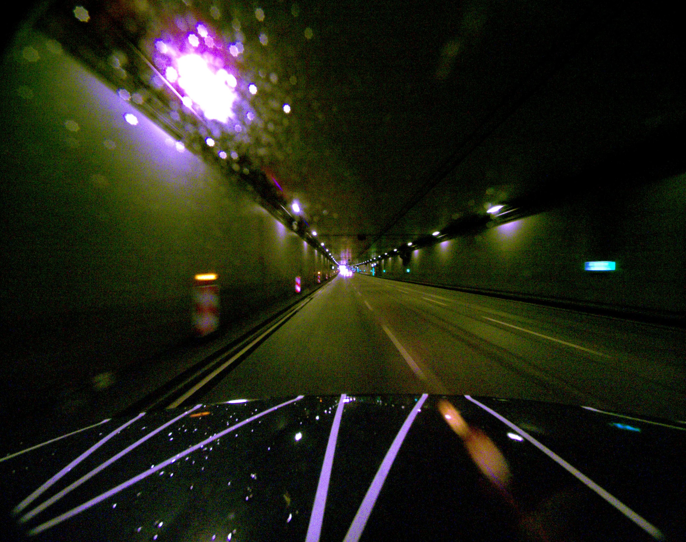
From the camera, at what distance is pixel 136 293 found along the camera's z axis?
3.90 meters

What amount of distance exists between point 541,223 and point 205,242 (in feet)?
44.9

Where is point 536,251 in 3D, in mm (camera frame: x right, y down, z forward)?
(9116, -1031, 11427)

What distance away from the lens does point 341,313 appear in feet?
32.1

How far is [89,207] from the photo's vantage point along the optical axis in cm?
320

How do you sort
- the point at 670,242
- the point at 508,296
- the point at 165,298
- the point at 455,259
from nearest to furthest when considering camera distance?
the point at 165,298, the point at 670,242, the point at 508,296, the point at 455,259

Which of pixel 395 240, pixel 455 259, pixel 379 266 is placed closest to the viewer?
pixel 455 259

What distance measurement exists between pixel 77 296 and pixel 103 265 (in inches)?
20.7

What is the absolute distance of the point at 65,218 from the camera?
9.59 feet

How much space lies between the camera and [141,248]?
13.1 feet

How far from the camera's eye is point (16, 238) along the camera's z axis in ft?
8.15

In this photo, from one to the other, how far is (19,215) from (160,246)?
192 centimetres

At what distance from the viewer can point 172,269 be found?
4755 mm

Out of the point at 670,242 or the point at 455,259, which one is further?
the point at 455,259

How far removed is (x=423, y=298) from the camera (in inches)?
563

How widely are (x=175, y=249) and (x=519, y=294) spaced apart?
14.7 m

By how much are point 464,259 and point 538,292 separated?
7.34m

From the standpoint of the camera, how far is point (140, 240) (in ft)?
13.1

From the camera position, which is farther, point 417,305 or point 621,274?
point 417,305

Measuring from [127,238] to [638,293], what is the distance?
13070mm

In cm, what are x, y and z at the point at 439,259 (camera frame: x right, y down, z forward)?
(913, -134, 2309)

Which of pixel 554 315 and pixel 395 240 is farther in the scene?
pixel 395 240

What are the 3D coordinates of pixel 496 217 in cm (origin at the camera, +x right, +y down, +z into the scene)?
(897, -331, 1424)
